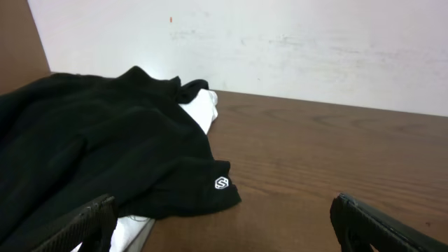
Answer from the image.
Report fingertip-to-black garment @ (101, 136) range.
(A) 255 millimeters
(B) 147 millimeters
(A) 255 millimeters
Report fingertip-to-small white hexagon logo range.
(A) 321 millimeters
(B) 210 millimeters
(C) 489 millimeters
(B) 210 millimeters
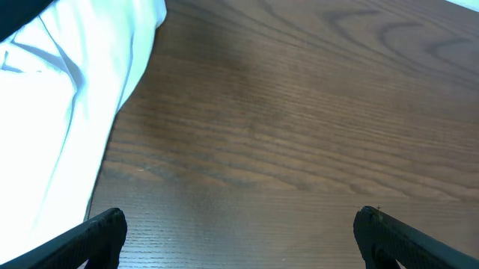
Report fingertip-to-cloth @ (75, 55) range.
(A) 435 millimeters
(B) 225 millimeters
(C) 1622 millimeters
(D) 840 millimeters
(B) 225 millimeters
